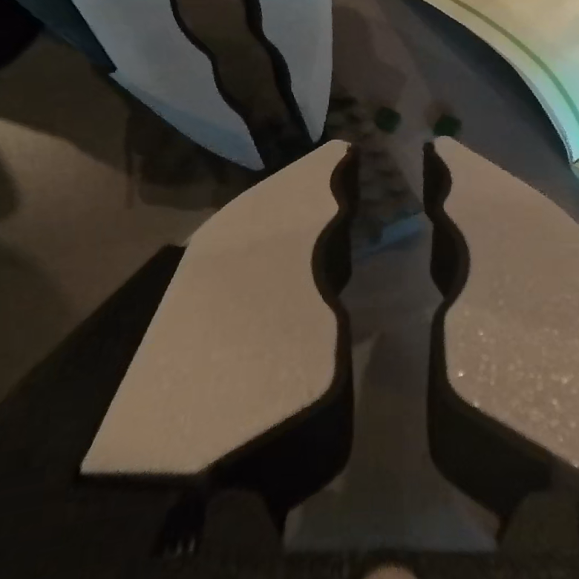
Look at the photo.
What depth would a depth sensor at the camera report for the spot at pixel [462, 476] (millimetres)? About 77 millimetres
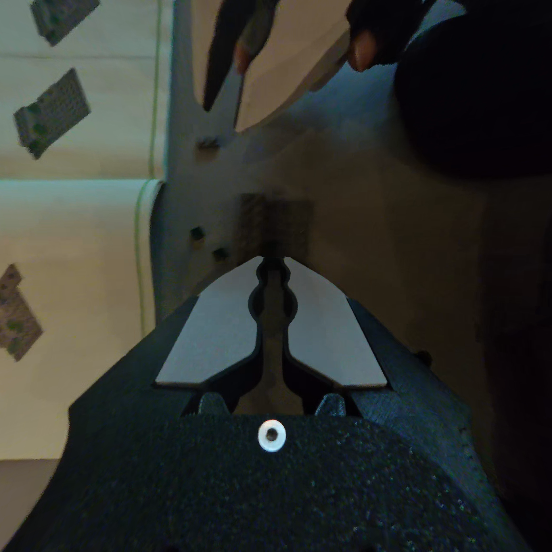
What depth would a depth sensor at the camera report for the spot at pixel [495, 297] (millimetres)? About 170 millimetres
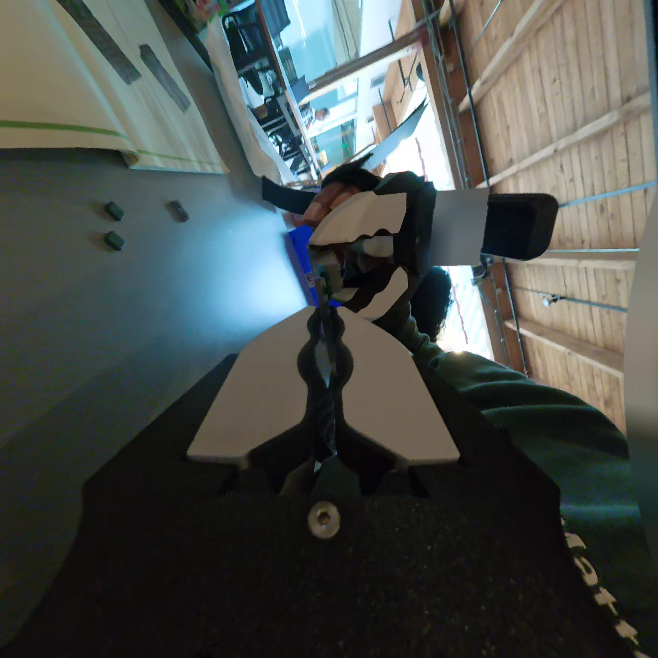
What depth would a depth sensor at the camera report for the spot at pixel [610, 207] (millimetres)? About 2787 millimetres
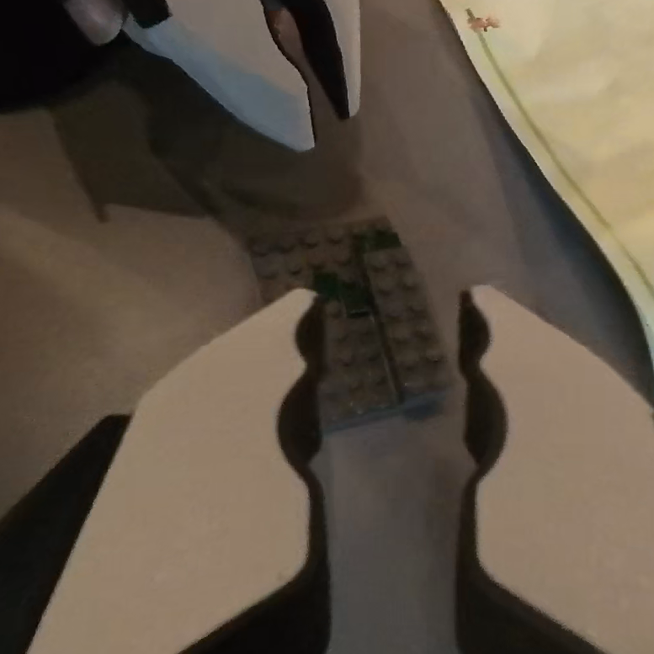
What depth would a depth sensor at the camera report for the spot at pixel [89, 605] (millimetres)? About 71 millimetres
